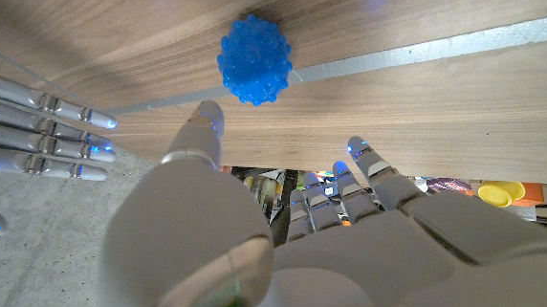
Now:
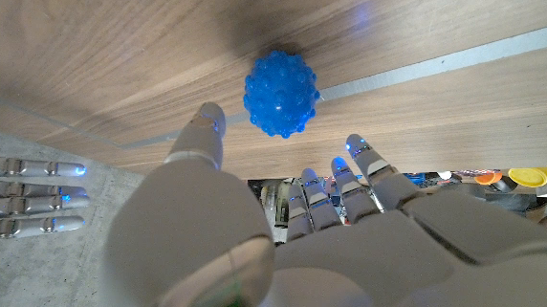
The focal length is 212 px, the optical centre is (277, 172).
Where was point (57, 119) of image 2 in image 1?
[34, 70]
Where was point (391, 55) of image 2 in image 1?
[363, 39]
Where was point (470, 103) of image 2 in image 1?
[436, 102]
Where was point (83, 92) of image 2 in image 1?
[62, 41]
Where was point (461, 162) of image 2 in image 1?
[430, 167]
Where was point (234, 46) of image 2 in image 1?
[215, 7]
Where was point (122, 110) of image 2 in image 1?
[103, 68]
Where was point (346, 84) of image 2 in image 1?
[322, 65]
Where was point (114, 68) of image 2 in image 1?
[94, 16]
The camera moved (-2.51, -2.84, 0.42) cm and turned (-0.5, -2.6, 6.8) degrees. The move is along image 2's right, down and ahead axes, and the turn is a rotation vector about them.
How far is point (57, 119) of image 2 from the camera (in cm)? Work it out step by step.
Match in image 1: (34, 70)
Lens distortion: small, but non-square pixels can throw off triangulation
Depth by eye ≈ 38.7 cm
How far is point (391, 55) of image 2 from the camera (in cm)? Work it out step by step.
Match in image 1: (363, 39)
Lens distortion: small, but non-square pixels can throw off triangulation
Depth by eye ≈ 17.9 cm
